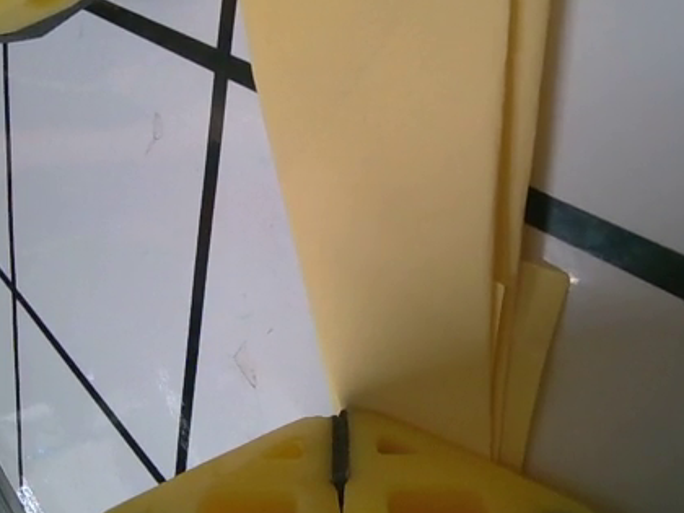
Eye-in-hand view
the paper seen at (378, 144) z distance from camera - 8cm.
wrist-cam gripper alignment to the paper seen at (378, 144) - 0cm to the right; 4cm up.
